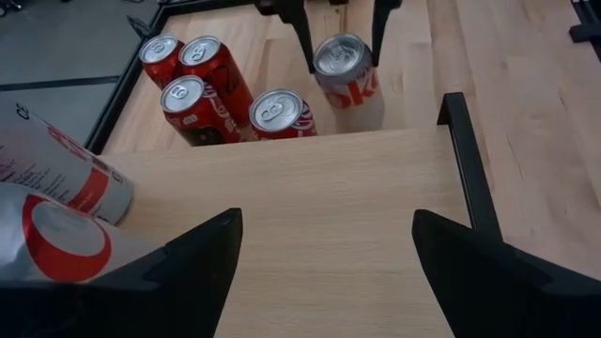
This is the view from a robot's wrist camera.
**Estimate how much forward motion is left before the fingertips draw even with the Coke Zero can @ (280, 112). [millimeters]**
205

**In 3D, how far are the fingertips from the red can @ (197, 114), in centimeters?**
26.5

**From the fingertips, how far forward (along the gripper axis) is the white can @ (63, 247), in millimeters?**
12

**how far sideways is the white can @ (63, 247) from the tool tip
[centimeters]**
left 11.2

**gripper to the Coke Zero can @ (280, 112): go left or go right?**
left

